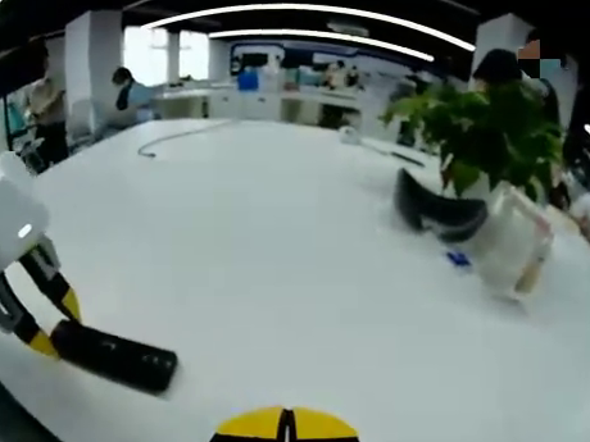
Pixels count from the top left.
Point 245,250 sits 340 mm from the camera.
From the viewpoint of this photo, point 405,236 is 415 mm away.
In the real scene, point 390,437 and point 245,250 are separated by 267 mm, point to point.
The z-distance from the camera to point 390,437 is 153 mm.
